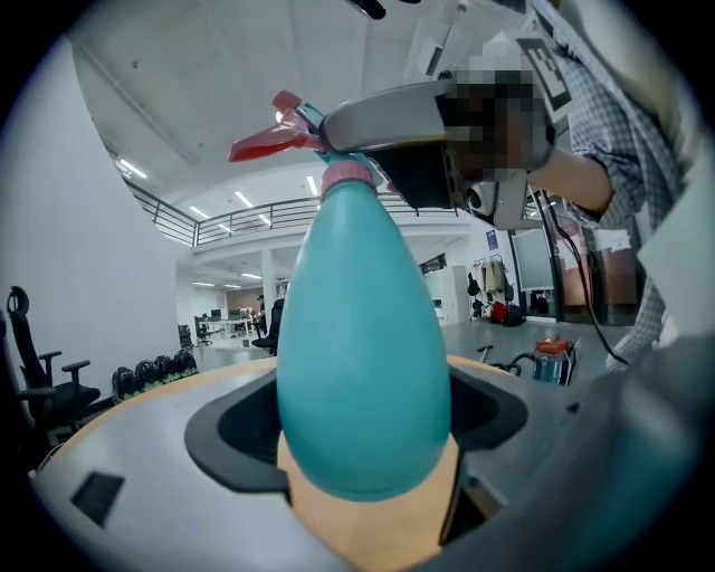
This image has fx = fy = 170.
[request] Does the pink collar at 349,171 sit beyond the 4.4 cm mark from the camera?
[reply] yes
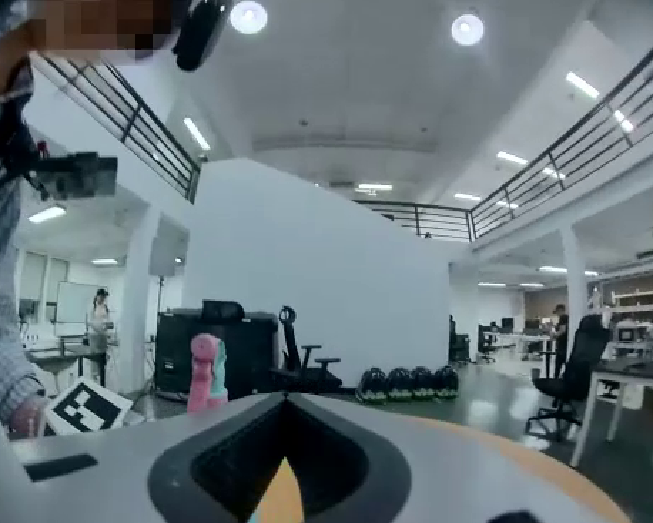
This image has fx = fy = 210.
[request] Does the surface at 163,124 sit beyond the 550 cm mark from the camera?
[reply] no
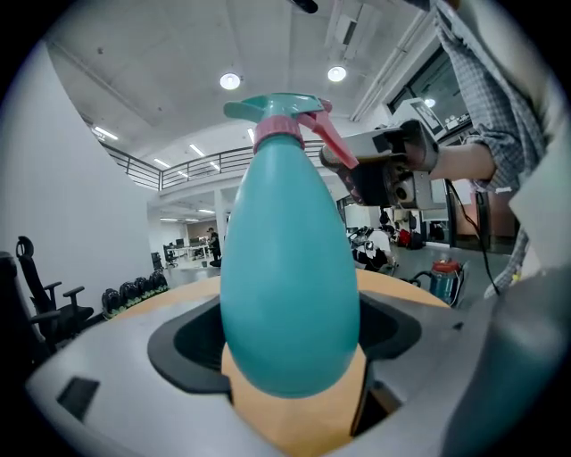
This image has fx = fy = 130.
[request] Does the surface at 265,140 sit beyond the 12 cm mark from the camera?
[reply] no
